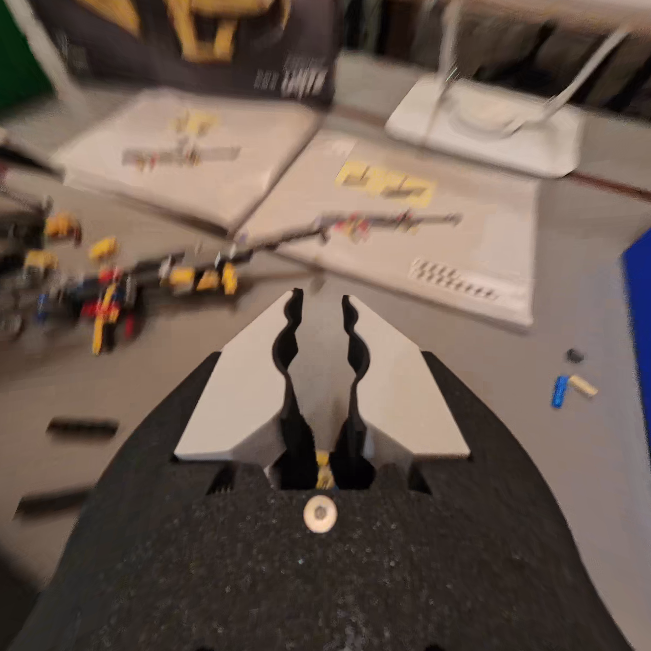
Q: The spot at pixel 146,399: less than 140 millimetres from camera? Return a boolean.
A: False
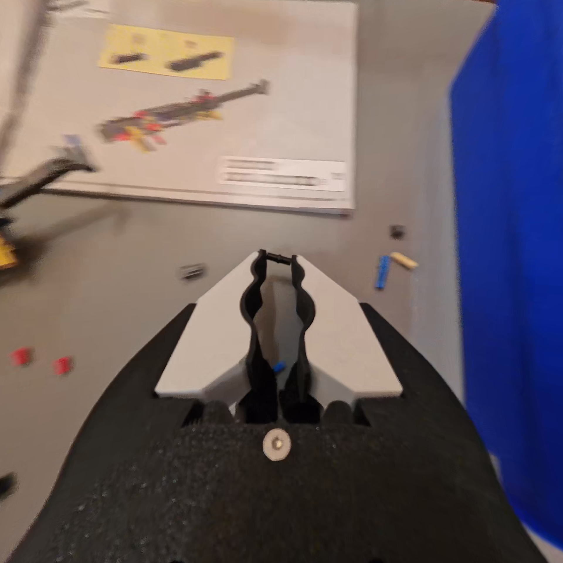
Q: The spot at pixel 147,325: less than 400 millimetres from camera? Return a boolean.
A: True
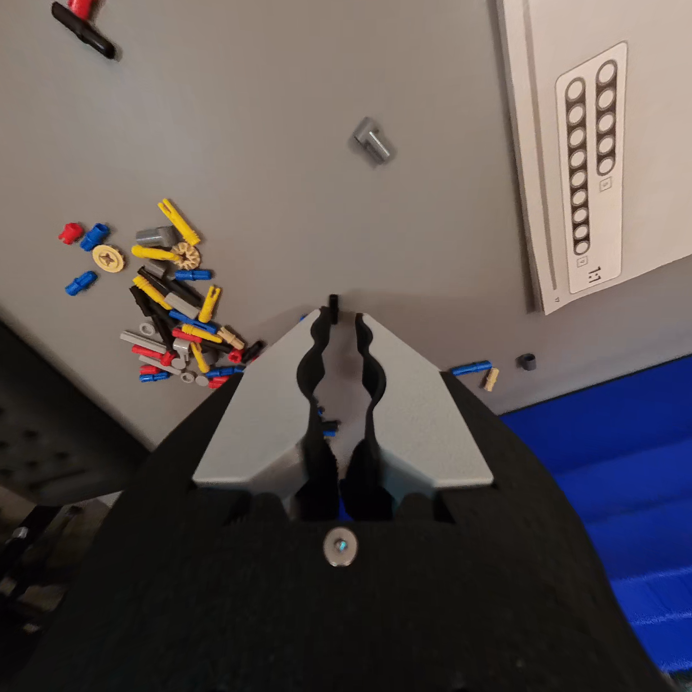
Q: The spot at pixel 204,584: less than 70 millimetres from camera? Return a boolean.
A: True
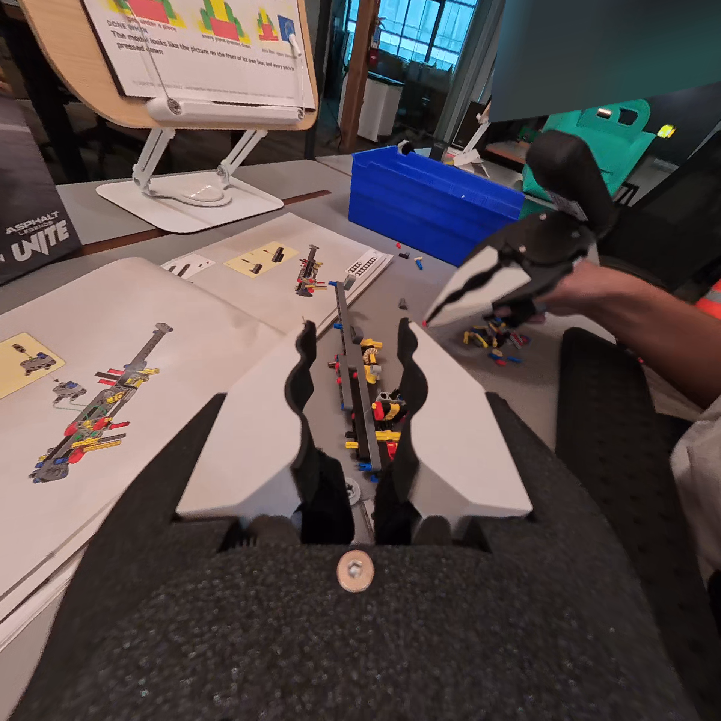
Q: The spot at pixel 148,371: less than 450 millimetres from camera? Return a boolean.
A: True
